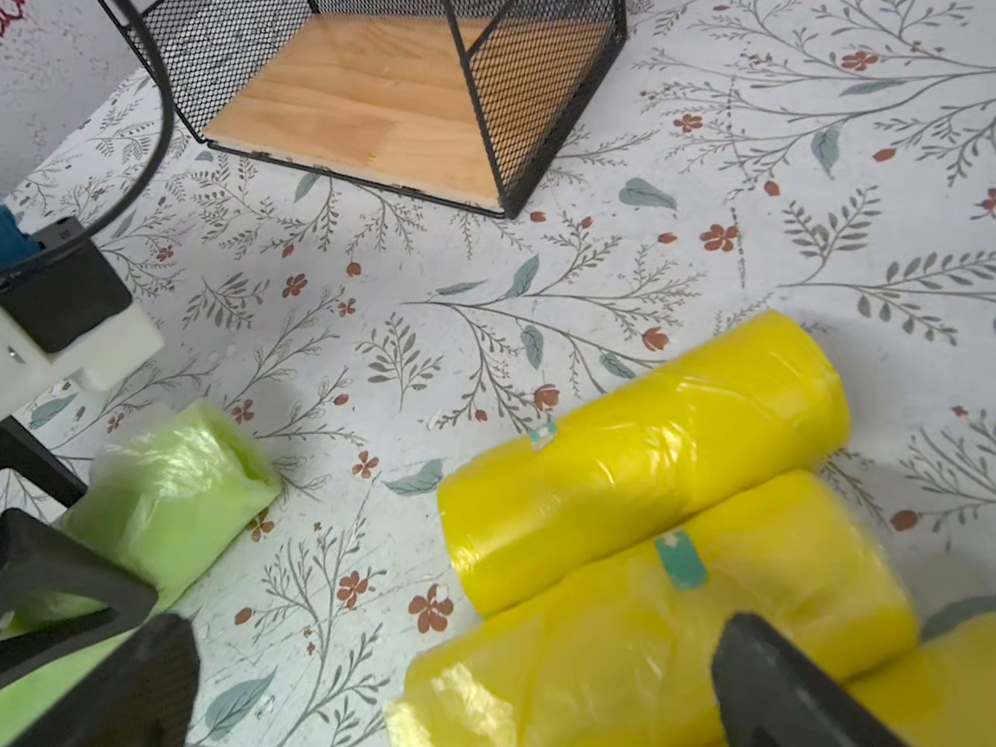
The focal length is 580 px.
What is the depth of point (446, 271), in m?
0.325
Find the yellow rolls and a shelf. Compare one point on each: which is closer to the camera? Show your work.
Yellow rolls: at (647, 439), depth ≈ 18.8 cm
Shelf: at (377, 109), depth ≈ 41.2 cm
Compare the depths: 18.8 < 41.2
Closer to the camera: yellow rolls
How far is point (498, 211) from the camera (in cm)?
33.7
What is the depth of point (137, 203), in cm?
47.3
